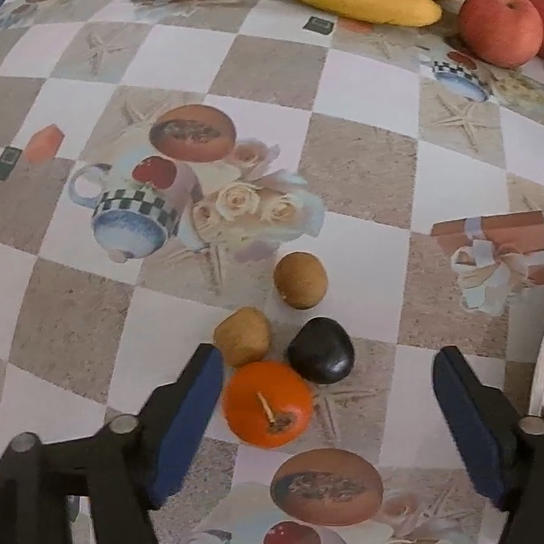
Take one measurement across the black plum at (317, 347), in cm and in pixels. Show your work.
Actual size ≈ 2.9 cm
Edge pixels: (299, 331), (349, 375)
Apparent size = √((349 - 299)² + (375 - 331)²) = 67 px
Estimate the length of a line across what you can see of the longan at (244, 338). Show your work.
Actual size ≈ 2.2 cm
Edge pixels: (231, 314), (258, 361)
Apparent size = √((258 - 231)² + (361 - 314)²) = 54 px
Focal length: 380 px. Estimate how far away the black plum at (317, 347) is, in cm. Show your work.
Depth = focal length · actual size / apparent size = 380 · 2.9 / 67 = 16.4 cm
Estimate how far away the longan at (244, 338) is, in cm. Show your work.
Depth = focal length · actual size / apparent size = 380 · 2.2 / 54 = 15.5 cm
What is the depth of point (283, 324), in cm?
17.3
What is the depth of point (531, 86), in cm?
26.8
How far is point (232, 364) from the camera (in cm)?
14.8
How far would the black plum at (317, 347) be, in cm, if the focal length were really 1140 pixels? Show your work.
Depth = focal length · actual size / apparent size = 1140 · 2.9 / 67 = 49.3 cm
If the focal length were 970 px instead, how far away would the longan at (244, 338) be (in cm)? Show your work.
Depth = focal length · actual size / apparent size = 970 · 2.2 / 54 = 39.5 cm
